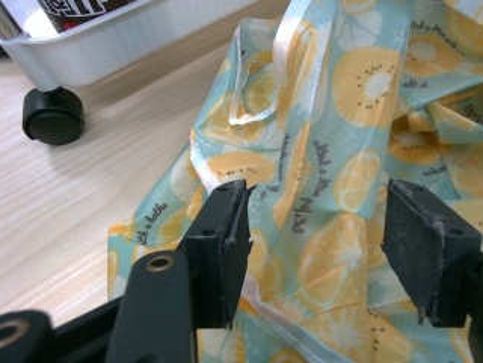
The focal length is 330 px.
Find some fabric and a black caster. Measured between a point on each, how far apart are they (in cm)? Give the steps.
Fabric: at (424, 97), depth ≈ 19.1 cm
Black caster: at (53, 115), depth ≈ 22.0 cm
Gap in the image plane ≈ 23.9 cm
Depth gap = 22.0 - 19.1 = 2.9 cm
Straight-line distance = sqrt(gap in the image plane^2 + depth gap^2) = sqrt(23.9^2 + 2.9^2) = 24.1 cm
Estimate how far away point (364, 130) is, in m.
0.152
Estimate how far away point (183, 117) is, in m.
0.256
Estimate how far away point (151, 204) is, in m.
0.188
